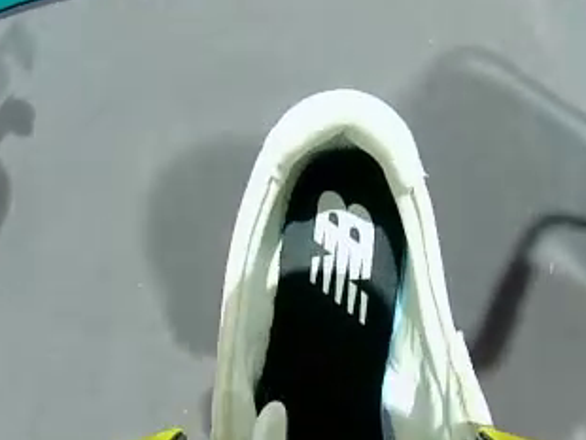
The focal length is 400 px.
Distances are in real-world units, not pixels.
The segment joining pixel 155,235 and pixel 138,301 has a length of 41 millimeters.
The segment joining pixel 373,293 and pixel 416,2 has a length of 219 millimeters.
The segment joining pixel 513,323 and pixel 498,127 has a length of 128 millimeters.
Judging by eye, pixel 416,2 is 256 millimeters from the camera.
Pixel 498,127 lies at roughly 236 millimeters from the camera.
